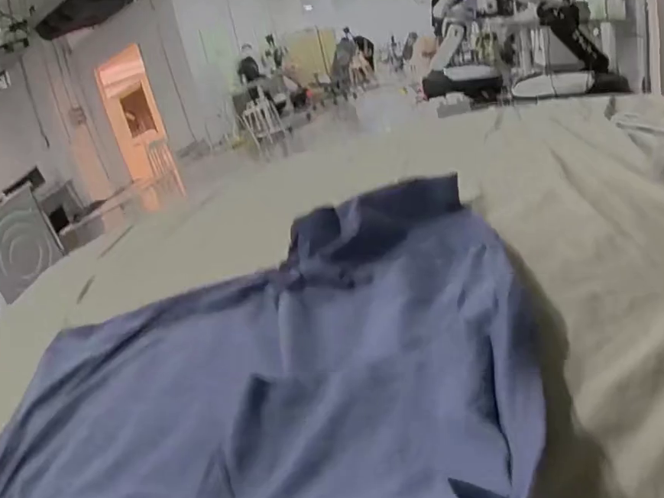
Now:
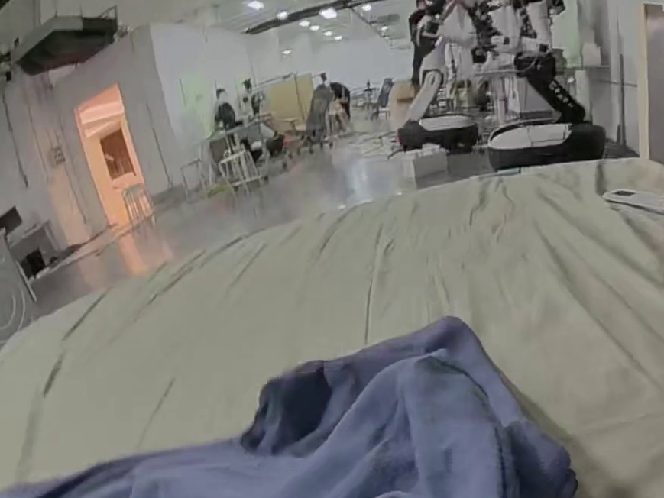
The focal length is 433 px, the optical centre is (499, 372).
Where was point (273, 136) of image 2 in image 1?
[296, 89]
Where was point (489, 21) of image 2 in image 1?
out of view
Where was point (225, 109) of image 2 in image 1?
[247, 63]
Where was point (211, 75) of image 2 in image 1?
[232, 30]
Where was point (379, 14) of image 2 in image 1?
out of view
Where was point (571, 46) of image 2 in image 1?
out of view
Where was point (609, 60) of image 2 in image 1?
[634, 13]
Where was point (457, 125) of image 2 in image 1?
[481, 75]
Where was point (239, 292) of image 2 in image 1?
[266, 203]
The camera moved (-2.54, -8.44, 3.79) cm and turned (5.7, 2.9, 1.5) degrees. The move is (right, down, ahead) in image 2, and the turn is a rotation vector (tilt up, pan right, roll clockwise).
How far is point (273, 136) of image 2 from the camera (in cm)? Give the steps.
In image 1: (296, 89)
Lens distortion: too large to triangulate
Estimated depth ≈ 504.2 cm
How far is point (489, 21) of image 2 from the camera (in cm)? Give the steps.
In image 1: out of view, so can't triangulate
Estimated depth ≈ 190.8 cm
